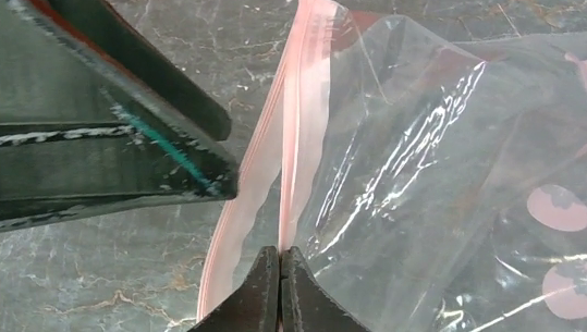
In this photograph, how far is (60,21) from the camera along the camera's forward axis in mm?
120

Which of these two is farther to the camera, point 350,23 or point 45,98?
point 350,23

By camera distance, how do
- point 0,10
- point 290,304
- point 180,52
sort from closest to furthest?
point 290,304
point 0,10
point 180,52

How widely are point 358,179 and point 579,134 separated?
13.5 centimetres

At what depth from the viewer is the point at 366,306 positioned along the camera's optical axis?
276mm

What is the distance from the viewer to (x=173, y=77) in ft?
0.68

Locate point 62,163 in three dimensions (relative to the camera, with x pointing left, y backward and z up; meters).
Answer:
(0.065, -0.132, 0.001)

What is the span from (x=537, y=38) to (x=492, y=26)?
0.03m

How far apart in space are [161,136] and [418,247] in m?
0.20

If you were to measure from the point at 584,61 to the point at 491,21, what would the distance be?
0.07 metres

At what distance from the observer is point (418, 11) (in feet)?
1.16

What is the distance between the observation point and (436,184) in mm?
297

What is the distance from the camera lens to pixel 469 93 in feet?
1.03

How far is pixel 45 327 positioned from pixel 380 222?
24.5cm

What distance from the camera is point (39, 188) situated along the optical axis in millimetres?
133

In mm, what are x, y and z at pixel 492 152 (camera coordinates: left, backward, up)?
(-124, -295, 8)

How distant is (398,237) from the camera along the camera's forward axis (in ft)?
0.95

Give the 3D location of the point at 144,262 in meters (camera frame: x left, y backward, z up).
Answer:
(0.104, -0.323, -0.068)

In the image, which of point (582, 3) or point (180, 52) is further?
point (180, 52)

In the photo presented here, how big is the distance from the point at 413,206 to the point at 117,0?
0.33m

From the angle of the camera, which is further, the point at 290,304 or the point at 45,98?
the point at 45,98

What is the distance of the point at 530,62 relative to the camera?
31.4 cm

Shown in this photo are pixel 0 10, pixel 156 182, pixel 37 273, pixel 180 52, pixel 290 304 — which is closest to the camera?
pixel 290 304
